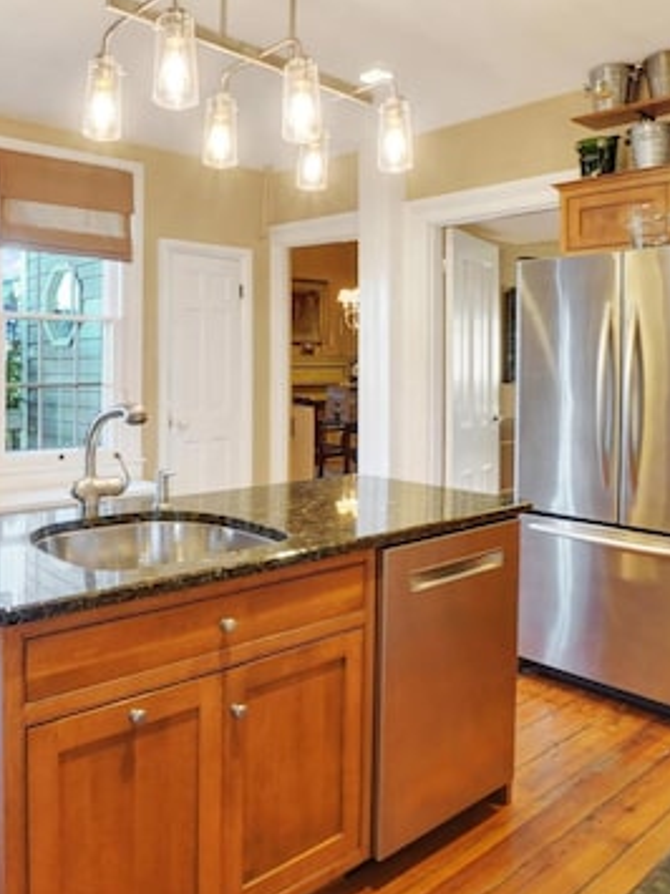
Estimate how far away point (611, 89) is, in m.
3.422
